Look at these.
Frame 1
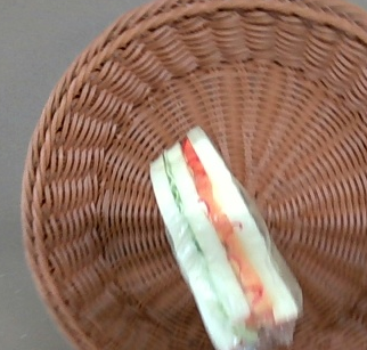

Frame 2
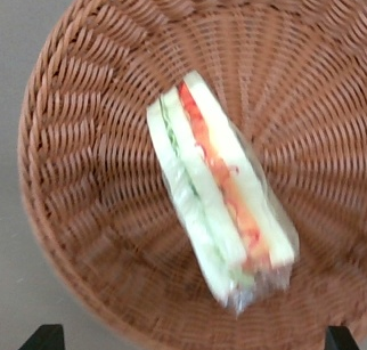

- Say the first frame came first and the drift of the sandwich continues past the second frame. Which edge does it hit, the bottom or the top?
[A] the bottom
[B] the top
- B
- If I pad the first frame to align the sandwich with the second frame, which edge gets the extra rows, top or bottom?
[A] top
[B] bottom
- B
